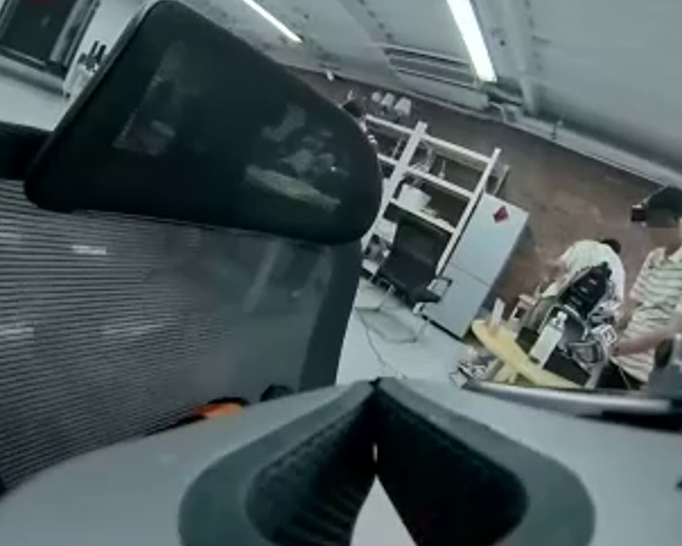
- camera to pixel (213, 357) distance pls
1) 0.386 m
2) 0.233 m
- 1
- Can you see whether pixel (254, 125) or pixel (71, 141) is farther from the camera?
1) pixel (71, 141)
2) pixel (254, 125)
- 2
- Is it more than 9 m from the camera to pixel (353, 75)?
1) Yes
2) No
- 2
